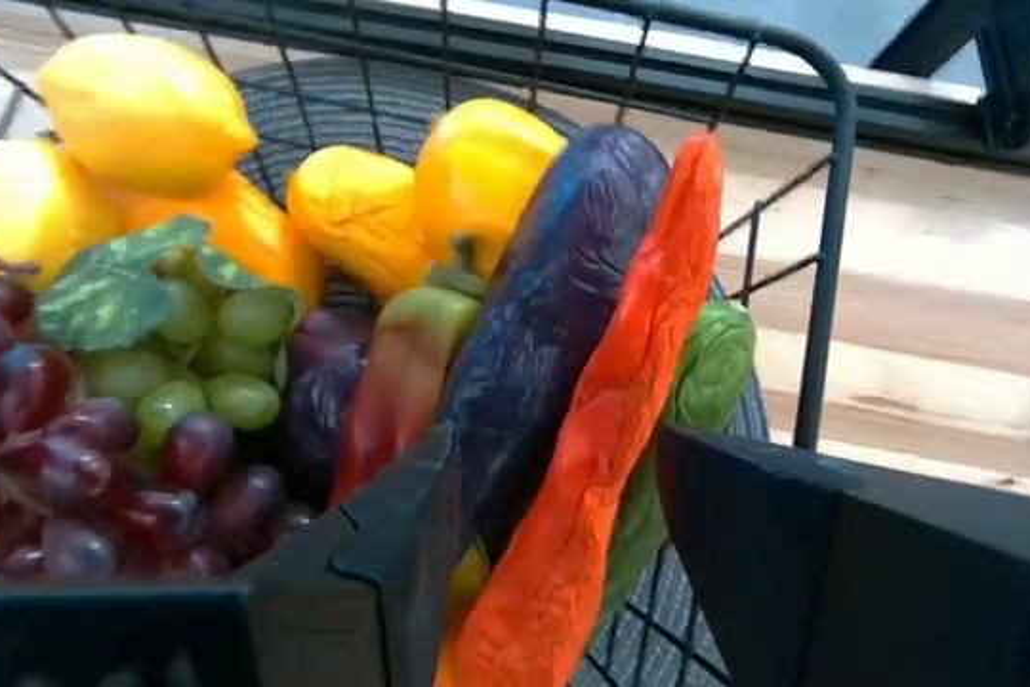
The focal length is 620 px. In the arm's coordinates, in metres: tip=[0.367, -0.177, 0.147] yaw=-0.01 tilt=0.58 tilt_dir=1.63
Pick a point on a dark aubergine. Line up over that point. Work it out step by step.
Dark aubergine: at (550, 308)
Where the gripper would land: (557, 457)
Offset right in the image ≈ -0.002 m
Offset up in the image ≈ 0.034 m
Image right, in the arm's axes = (cos(yaw), sin(yaw)) = (cos(-0.01), sin(-0.01)) = (1.000, -0.010)
Image up, in the arm's axes = (-sin(yaw), cos(yaw)) = (0.010, 1.000)
Move = offset right × image right + offset up × image up = -0.002 × (1.000, -0.010) + 0.034 × (0.010, 1.000) = (-0.002, 0.034) m
New position = tip + move = (0.367, -0.177) + (-0.002, 0.034) = (0.365, -0.143) m
Length of the move = √((-0.002)² + 0.034²) = 0.034 m
Lined up before moving (within 0.02 m)? 0.034 ≥ 0.02, so no
